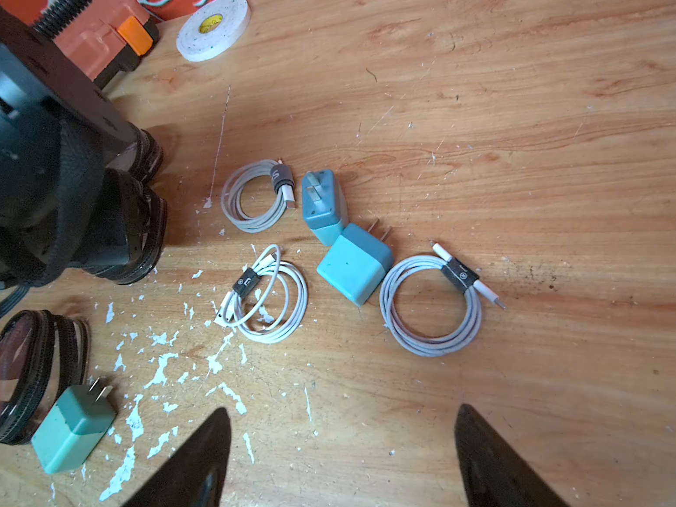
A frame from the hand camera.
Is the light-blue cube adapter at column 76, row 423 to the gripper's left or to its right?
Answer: left
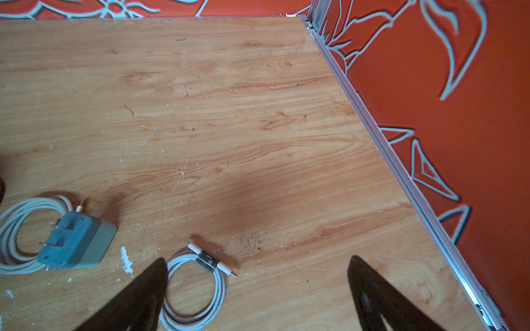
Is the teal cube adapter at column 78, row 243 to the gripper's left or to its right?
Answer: left
